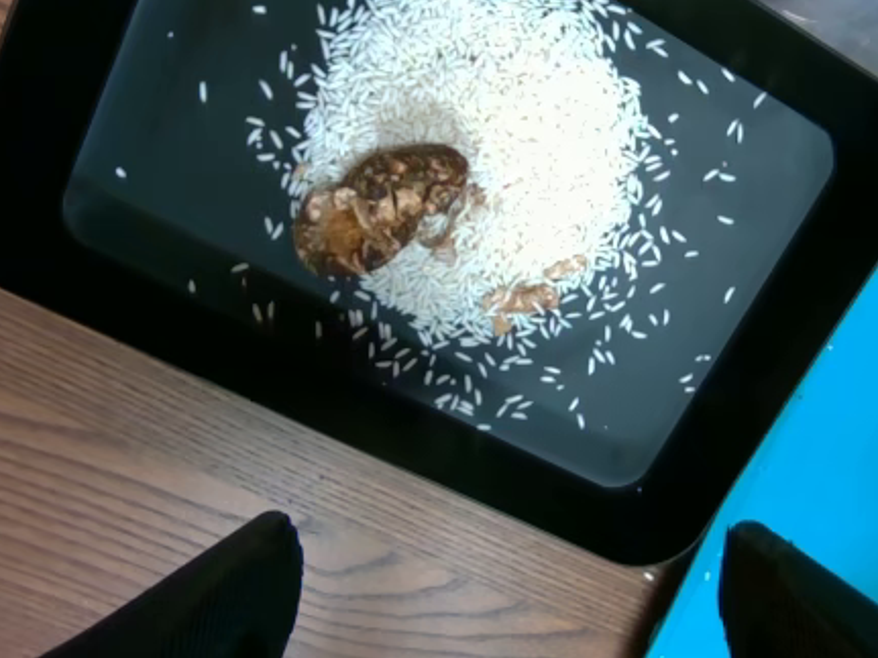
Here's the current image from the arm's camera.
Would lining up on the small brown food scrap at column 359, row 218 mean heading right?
Nope.

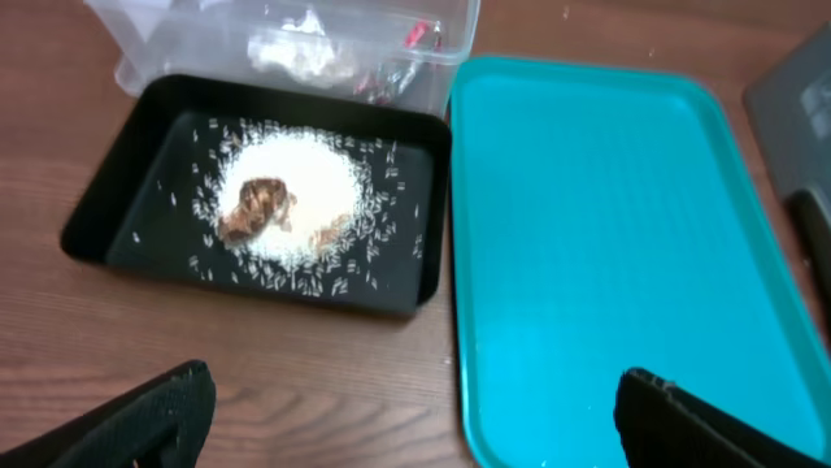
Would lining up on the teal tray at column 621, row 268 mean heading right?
Yep.

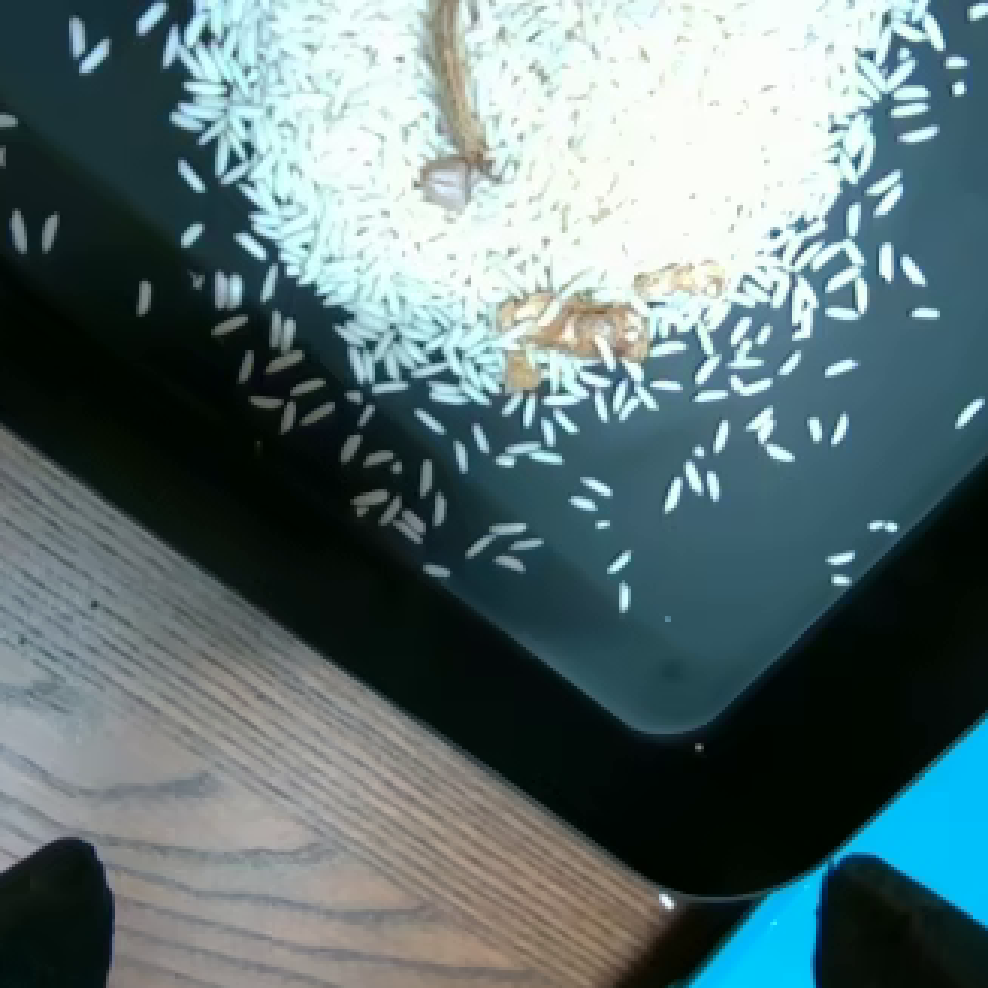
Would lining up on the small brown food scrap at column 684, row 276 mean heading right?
Yep.

